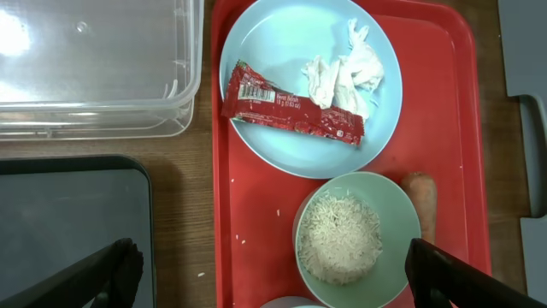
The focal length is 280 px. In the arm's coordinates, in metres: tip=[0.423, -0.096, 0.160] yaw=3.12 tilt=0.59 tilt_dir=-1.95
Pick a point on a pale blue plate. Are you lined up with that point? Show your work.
Pale blue plate: pixel (282, 145)
Spot straight below the gripper: (231, 206)
Offset right in the image: about 0.046 m
Offset up in the image: about 0.058 m
Image right, in the arm's axes = (cos(yaw), sin(yaw)) = (cos(3.12), sin(3.12)) = (-1.000, 0.022)
Image up, in the arm's axes = (-sin(yaw), cos(yaw)) = (-0.022, -1.000)
Move = offset right * image right + offset up * image up = 0.046 * (-1.000, 0.022) + 0.058 * (-0.022, -1.000) = (-0.047, -0.057) m
Goal = tip + move = (0.423, -0.096) + (-0.047, -0.057) = (0.376, -0.153) m
Length of the move = sqrt((-0.047)^2 + (-0.057)^2) = 0.074 m
Lined up (within 0.02 m)? 0.074 >= 0.02, so no
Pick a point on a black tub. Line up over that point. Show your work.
Black tub: pixel (70, 215)
Spot straight below the gripper: (231, 206)
Offset right in the image: about -0.134 m
Offset up in the image: about -0.006 m
Image right, in the arm's axes = (cos(yaw), sin(yaw)) = (cos(3.12), sin(3.12)) = (-1.000, 0.022)
Image up, in the arm's axes = (-sin(yaw), cos(yaw)) = (-0.022, -1.000)
Move = offset right * image right + offset up * image up = -0.134 * (-1.000, 0.022) + (-0.006) * (-0.022, -1.000) = (0.134, 0.003) m
Goal = tip + move = (0.423, -0.096) + (0.134, 0.003) = (0.557, -0.093) m
Length of the move = sqrt(0.134^2 + 0.003^2) = 0.134 m
Lined up already (within 0.02 m)? 0.134 >= 0.02, so no
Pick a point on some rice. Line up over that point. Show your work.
Rice: pixel (341, 237)
Spot straight below the gripper: (231, 206)
Offset right in the image: about 0.103 m
Offset up in the image: about -0.029 m
Image right, in the arm's axes = (cos(yaw), sin(yaw)) = (cos(3.12), sin(3.12)) = (-1.000, 0.022)
Image up, in the arm's axes = (-sin(yaw), cos(yaw)) = (-0.022, -1.000)
Move = offset right * image right + offset up * image up = 0.103 * (-1.000, 0.022) + (-0.029) * (-0.022, -1.000) = (-0.102, 0.031) m
Goal = tip + move = (0.423, -0.096) + (-0.102, 0.031) = (0.321, -0.065) m
Length of the move = sqrt((-0.102)^2 + 0.031^2) = 0.107 m
Lined up already (within 0.02 m)? 0.107 >= 0.02, so no
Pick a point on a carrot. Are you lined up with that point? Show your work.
Carrot: pixel (421, 201)
Spot straight below the gripper: (231, 206)
Offset right in the image: about 0.181 m
Offset up in the image: about 0.006 m
Image right, in the arm's axes = (cos(yaw), sin(yaw)) = (cos(3.12), sin(3.12)) = (-1.000, 0.022)
Image up, in the arm's axes = (-sin(yaw), cos(yaw)) = (-0.022, -1.000)
Move = offset right * image right + offset up * image up = 0.181 * (-1.000, 0.022) + 0.006 * (-0.022, -1.000) = (-0.181, -0.002) m
Goal = tip + move = (0.423, -0.096) + (-0.181, -0.002) = (0.242, -0.098) m
Length of the move = sqrt((-0.181)^2 + (-0.002)^2) = 0.181 m
Lined up (within 0.02 m)? 0.181 >= 0.02, so no
